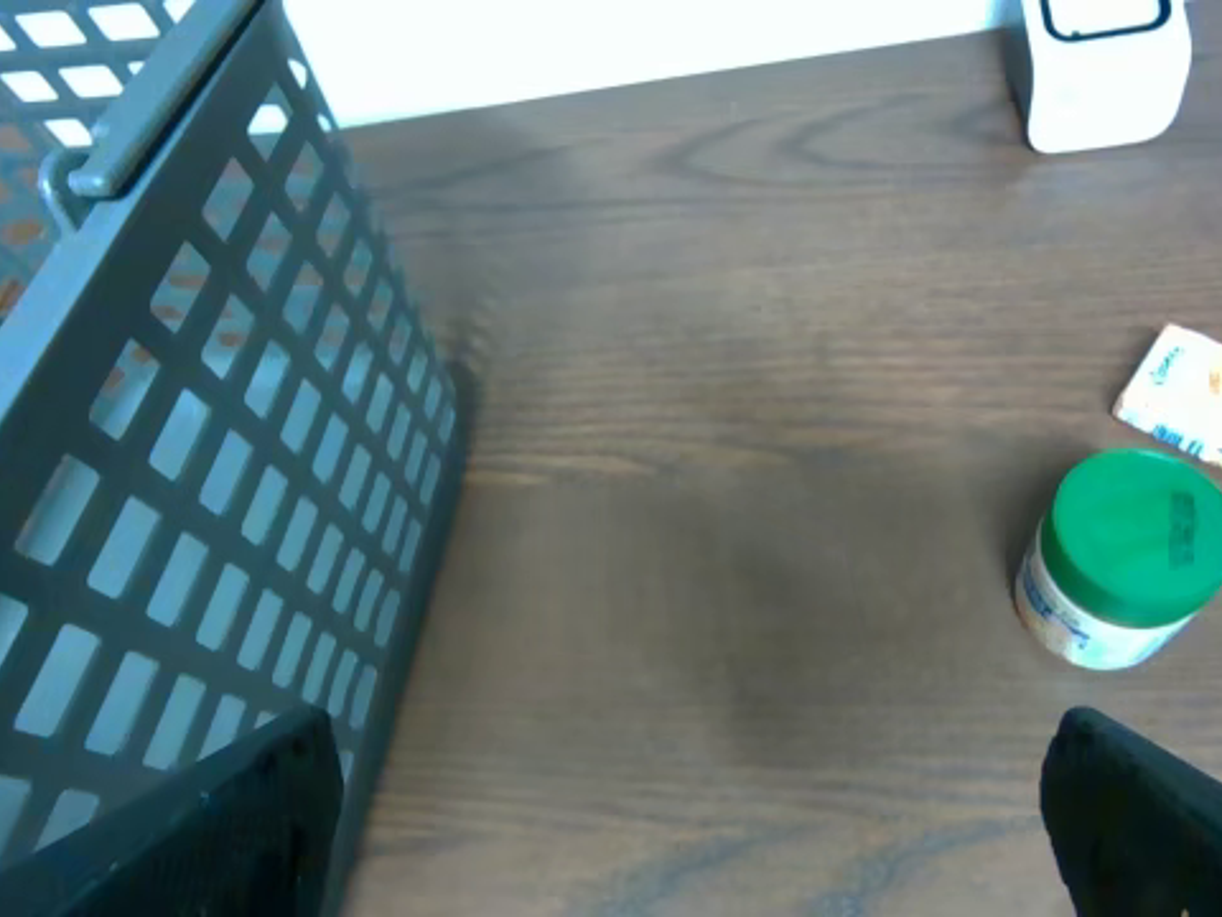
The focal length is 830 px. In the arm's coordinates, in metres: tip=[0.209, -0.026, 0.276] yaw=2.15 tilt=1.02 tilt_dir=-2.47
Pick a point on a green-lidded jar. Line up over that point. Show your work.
Green-lidded jar: pixel (1134, 546)
Where the gripper would land: (785, 907)
Gap right in the picture ≈ 0.140 m
Gap up in the picture ≈ 0.113 m
Picture right, in the arm's axes = (cos(yaw), sin(yaw)) = (cos(2.15), sin(2.15)) = (-0.547, 0.837)
Picture up, in the arm's axes = (-sin(yaw), cos(yaw)) = (-0.837, -0.547)
Move = gap right · picture right + gap up · picture up = 0.140 · (-0.547, 0.837) + 0.113 · (-0.837, -0.547) = (-0.171, 0.055) m
New position = tip + move = (0.209, -0.026) + (-0.171, 0.055) = (0.038, 0.029) m
Distance to move = √((-0.171)² + 0.055²) = 0.180 m
Lined up already (within 0.02 m)? 0.180 ≥ 0.02, so no
